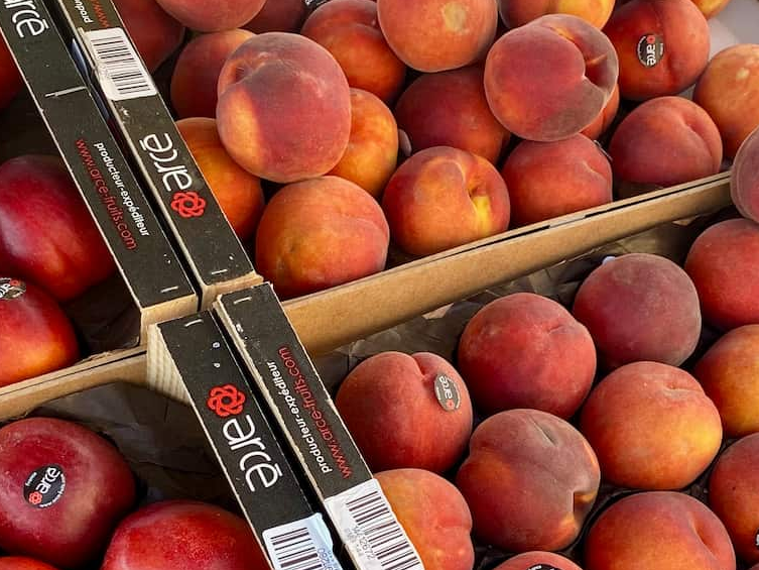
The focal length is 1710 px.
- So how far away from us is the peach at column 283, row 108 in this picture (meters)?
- 0.879 meters
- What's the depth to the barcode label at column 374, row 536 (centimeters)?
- 74.9 centimeters
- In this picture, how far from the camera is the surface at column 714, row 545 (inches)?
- 34.1 inches
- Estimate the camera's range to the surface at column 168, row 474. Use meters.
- 0.839 meters
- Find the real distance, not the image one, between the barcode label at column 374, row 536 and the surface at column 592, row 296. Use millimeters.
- 251 millimeters
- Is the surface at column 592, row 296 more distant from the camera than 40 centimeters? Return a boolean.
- true
